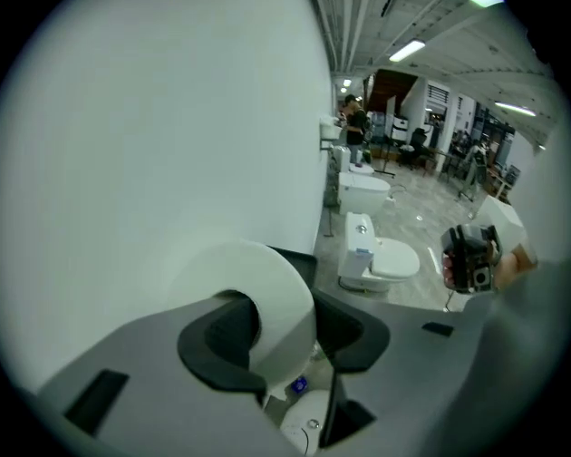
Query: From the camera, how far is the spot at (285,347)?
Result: 7.0 centimetres
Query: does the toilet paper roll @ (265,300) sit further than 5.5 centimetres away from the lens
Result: yes
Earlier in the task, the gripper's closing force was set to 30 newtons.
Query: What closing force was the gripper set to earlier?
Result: The closing force was set to 30 newtons.
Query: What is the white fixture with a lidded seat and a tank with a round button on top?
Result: It is a toilet.
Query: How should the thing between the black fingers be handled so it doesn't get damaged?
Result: Grip it gently, because squeezing too hard could crush or dent it.
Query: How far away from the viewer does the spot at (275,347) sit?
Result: 7.0 centimetres
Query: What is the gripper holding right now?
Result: A white paper roll
